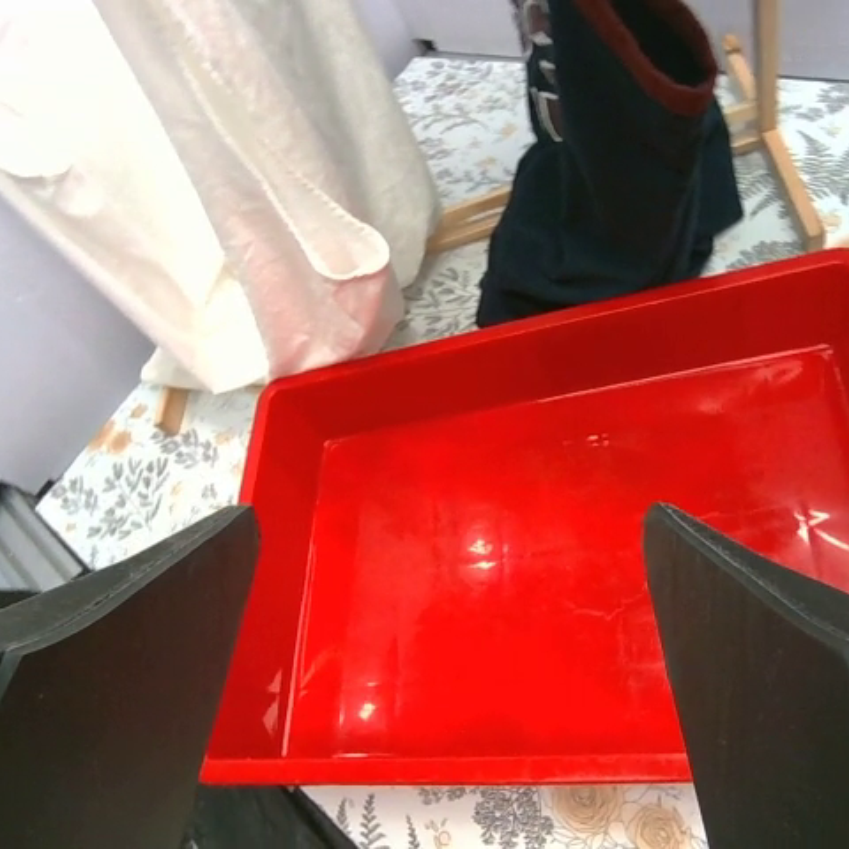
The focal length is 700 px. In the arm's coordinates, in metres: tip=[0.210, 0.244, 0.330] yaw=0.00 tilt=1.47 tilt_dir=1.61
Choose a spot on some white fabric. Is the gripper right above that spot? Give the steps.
White fabric: at (214, 154)
Where the gripper would land: (666, 750)
Offset right in the image ~ -0.161 m
Offset up in the image ~ 0.275 m
Image right, in the arm's axes = (cos(yaw), sin(yaw)) = (cos(0.00), sin(0.00)) = (1.000, 0.000)
Image up, in the arm's axes = (-sin(yaw), cos(yaw)) = (0.000, 1.000)
Move = offset right * image right + offset up * image up = -0.161 * (1.000, 0.000) + 0.275 * (0.000, 1.000) = (-0.161, 0.275) m
New position = tip + move = (0.210, 0.244) + (-0.161, 0.275) = (0.049, 0.519) m
Length of the move = sqrt((-0.161)**2 + 0.275**2) = 0.319 m
Lined up (within 0.02 m)? 0.319 >= 0.02, so no
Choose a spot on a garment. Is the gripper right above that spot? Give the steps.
Garment: at (623, 198)
Where the gripper would land: (666, 750)
Offset right in the image ~ 0.043 m (measured parallel to the ground, though from here the point appears left of the landing spot)
Offset up in the image ~ 0.271 m
Image right, in the arm's axes = (cos(yaw), sin(yaw)) = (cos(0.00), sin(0.00)) = (1.000, 0.000)
Image up, in the arm's axes = (-sin(yaw), cos(yaw)) = (0.000, 1.000)
Move = offset right * image right + offset up * image up = 0.043 * (1.000, 0.000) + 0.271 * (0.000, 1.000) = (0.043, 0.271) m
New position = tip + move = (0.210, 0.244) + (0.043, 0.271) = (0.253, 0.515) m
Length of the move = sqrt(0.043**2 + 0.271**2) = 0.274 m
Lined up (within 0.02 m)? 0.274 >= 0.02, so no
